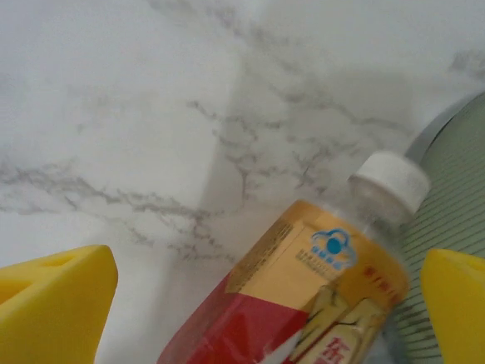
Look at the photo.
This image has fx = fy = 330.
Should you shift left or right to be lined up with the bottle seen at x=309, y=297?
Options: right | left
right

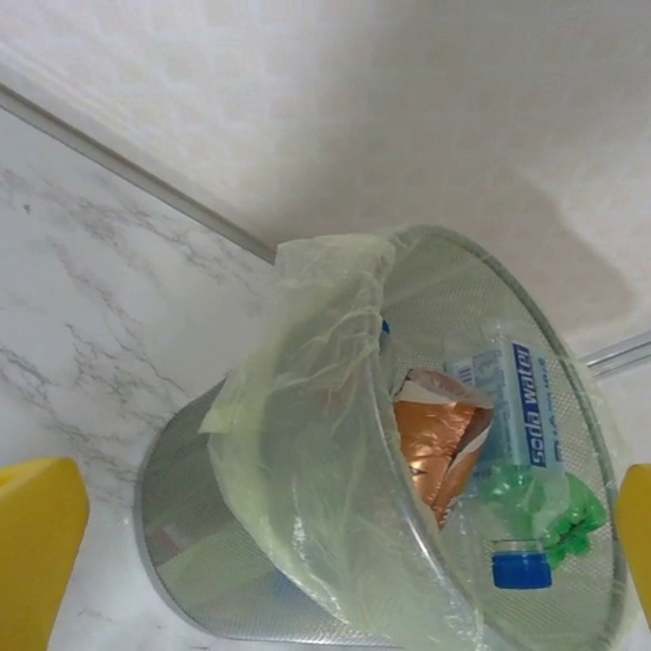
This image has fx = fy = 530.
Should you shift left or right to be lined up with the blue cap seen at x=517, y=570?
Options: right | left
right

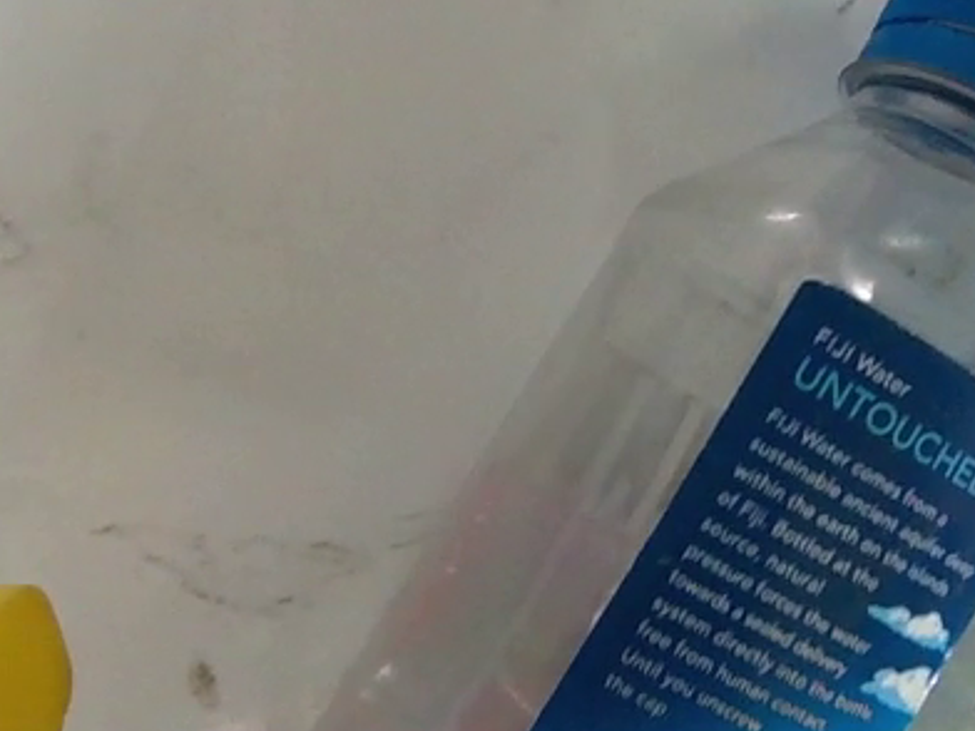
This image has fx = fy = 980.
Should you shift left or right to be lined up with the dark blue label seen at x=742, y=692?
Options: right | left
right

